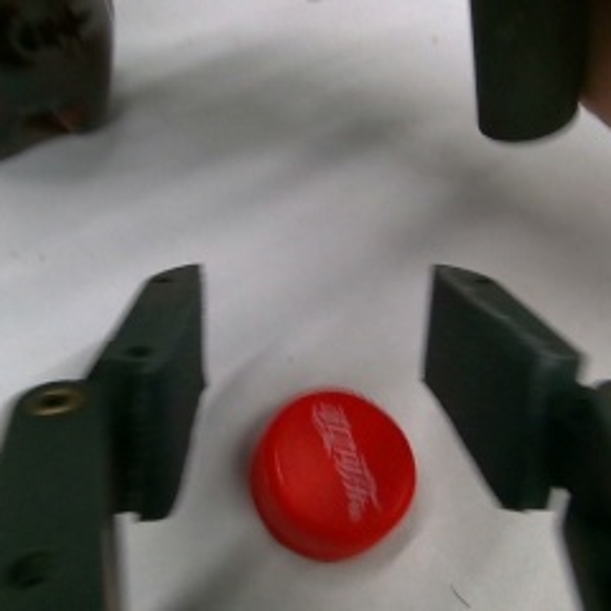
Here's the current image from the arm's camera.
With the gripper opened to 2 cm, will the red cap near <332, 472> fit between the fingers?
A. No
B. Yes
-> A. No
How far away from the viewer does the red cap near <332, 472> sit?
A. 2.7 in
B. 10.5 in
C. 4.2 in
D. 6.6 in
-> C. 4.2 in
